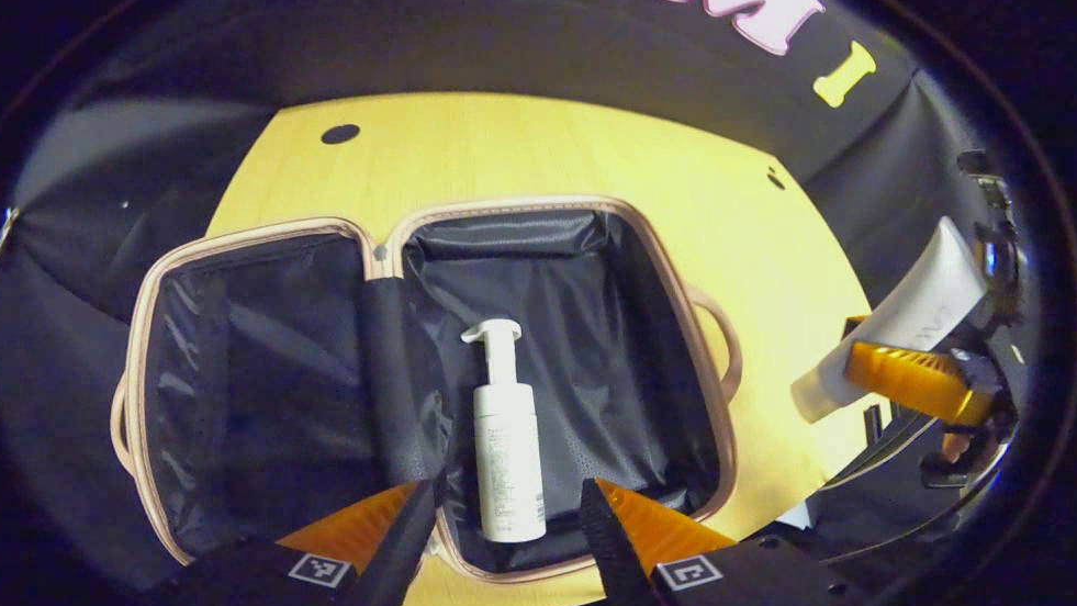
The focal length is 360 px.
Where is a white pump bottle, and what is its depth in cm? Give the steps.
Location: (508, 444)
Endpoints: (475, 434), (538, 427)
Size in pixels = √((538 - 475)² + (434 - 427)²) = 63 px
Physical size ≈ 4.5 cm
Depth = focal length · physical size / size in pixels = 360 · 4.5 / 63 = 25.7 cm
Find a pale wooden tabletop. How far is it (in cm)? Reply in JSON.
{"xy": [512, 153], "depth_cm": 41.6}
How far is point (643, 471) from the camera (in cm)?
27.4
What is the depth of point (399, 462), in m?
0.195
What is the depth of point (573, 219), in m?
0.318
